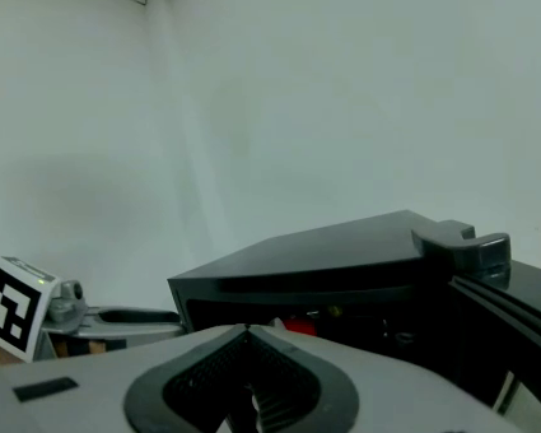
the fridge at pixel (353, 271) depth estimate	148 mm.
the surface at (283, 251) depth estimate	289 mm.
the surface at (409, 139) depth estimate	381 mm.
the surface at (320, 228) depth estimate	489 mm.
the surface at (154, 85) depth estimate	719 mm.
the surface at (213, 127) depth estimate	625 mm.
